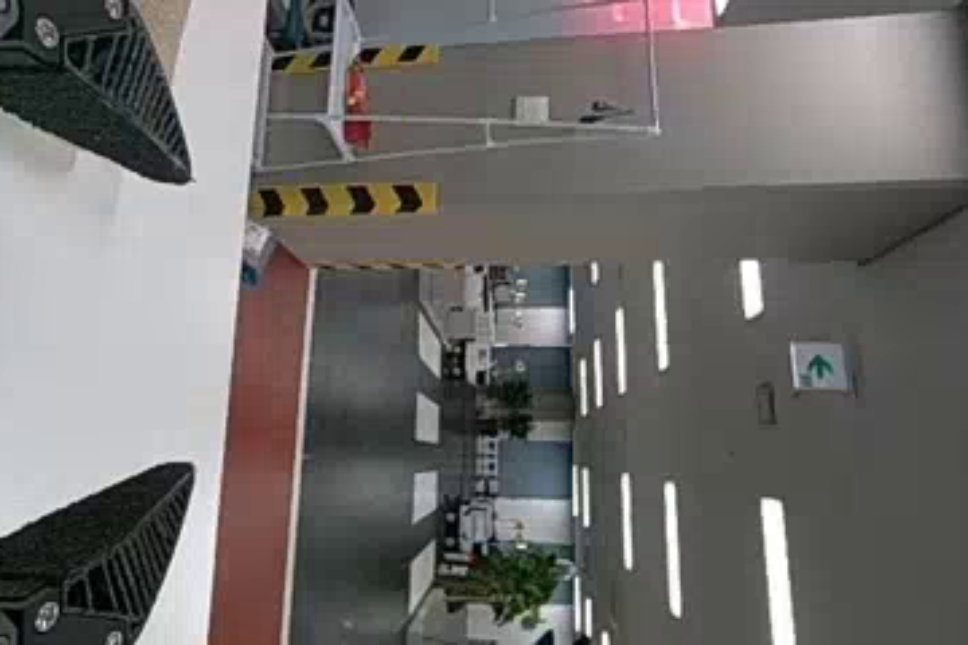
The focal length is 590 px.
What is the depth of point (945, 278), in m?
2.181
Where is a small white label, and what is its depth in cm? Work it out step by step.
Location: (821, 374)
Edges: (820, 345), (820, 388)
Size in the image = 388 − 345 = 43 px
True size ≈ 20.5 cm
Depth = focal length × true size ÷ size in the image = 590 × 20.5 ÷ 43 = 281.3 cm
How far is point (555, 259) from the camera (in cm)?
281.4
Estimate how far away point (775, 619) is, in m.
3.478
